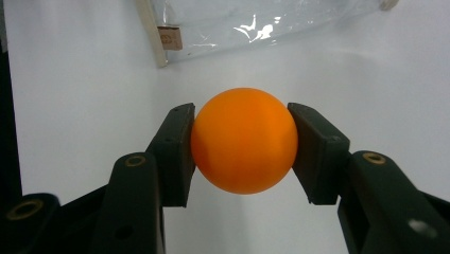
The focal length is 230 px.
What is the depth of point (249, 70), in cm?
23.7
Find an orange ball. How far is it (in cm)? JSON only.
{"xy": [244, 139], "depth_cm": 8.3}
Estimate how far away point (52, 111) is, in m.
0.240
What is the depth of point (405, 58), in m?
0.231
